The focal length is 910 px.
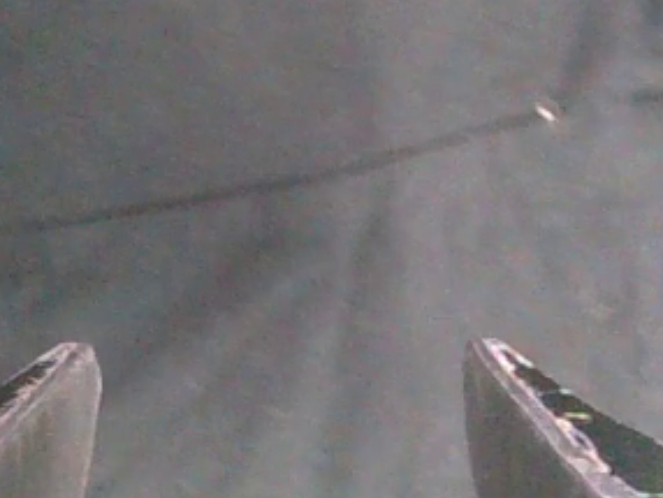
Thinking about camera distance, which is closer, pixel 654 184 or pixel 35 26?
pixel 35 26

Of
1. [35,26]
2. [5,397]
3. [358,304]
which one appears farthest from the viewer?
[358,304]

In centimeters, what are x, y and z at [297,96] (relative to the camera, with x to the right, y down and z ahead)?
(-0.7, -3.0, 17.3)

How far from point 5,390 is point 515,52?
0.124 m

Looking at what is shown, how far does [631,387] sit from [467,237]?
0.059 m

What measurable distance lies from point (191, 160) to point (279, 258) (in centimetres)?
2.6

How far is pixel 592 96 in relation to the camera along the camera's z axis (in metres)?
0.198

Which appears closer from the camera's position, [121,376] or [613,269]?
[121,376]

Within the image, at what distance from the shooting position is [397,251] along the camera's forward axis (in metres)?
0.187

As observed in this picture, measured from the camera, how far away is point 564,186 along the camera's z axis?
0.655 ft

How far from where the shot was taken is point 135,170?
16.4cm

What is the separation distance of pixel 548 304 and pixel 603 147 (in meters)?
0.037

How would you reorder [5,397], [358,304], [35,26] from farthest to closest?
[358,304], [35,26], [5,397]

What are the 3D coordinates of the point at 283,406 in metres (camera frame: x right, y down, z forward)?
(-0.010, 0.032, 0.183)

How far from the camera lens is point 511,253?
0.198 meters

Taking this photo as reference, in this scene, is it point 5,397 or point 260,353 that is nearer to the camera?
point 5,397

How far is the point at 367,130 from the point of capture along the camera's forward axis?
0.180 meters

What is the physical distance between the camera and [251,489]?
18.3 centimetres

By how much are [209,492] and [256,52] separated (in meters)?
0.088

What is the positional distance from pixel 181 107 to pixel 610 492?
0.107 m

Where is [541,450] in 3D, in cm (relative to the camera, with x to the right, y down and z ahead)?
(2.5, 2.4, 10.7)

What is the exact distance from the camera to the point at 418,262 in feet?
0.621

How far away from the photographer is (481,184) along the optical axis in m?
0.192
